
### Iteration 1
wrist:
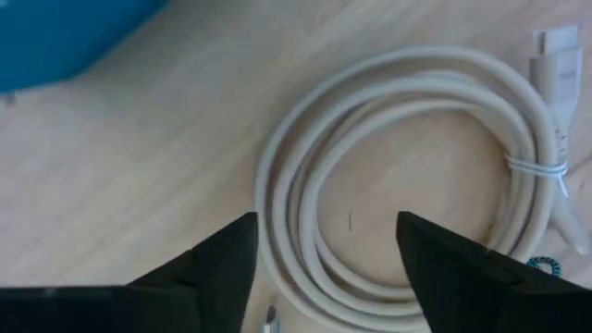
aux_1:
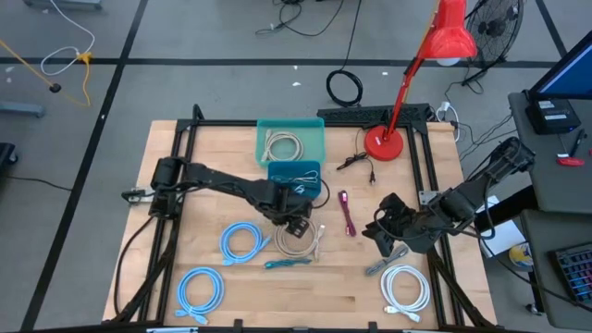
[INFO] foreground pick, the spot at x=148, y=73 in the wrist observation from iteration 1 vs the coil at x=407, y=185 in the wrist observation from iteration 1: spot at x=148, y=73 in the wrist observation from iteration 1

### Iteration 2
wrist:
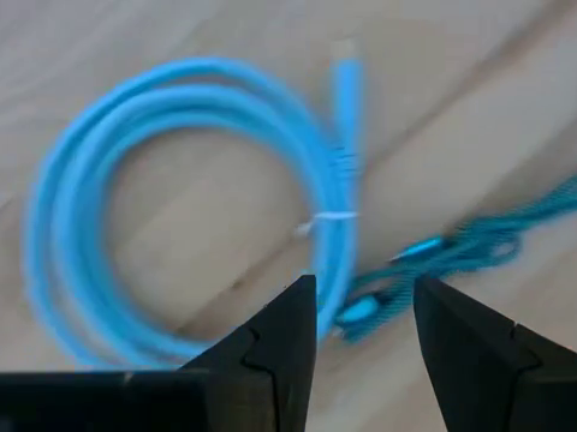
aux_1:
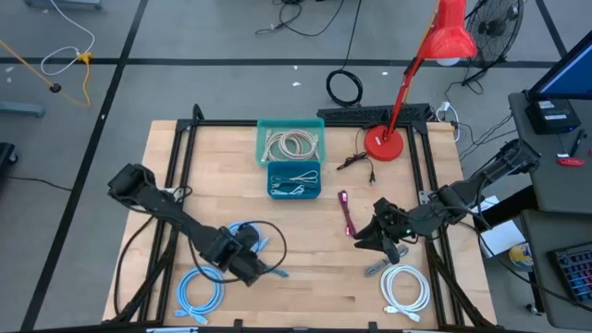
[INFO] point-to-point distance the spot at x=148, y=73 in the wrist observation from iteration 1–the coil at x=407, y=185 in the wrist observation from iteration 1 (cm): 12.9
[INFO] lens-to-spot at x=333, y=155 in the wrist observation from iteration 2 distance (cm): 15.9
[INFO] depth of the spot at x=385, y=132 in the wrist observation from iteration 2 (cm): 17.3
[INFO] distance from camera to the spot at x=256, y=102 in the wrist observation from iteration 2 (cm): 16.0
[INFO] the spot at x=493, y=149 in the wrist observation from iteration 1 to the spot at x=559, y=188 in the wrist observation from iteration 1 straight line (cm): 3.8
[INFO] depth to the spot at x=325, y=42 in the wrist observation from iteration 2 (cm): 17.1
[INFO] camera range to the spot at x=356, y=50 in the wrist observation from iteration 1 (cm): 13.0
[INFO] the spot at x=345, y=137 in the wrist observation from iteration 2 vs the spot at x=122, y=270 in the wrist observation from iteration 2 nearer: spot at x=345, y=137 in the wrist observation from iteration 2
